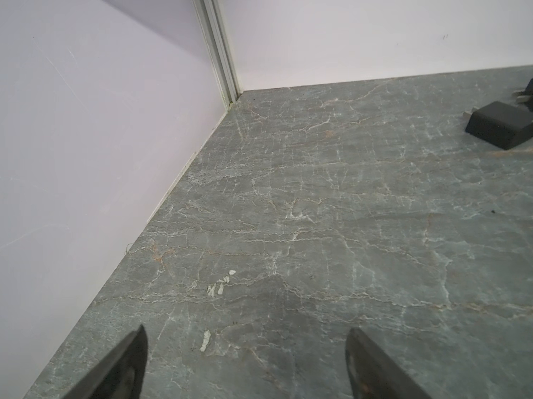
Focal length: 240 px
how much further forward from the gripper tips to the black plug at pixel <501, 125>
~210 mm

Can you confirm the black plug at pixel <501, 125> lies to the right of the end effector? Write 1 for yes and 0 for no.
1

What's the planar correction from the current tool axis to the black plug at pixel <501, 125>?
293 mm to the right; 47 mm up

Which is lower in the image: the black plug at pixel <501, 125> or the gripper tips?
the gripper tips

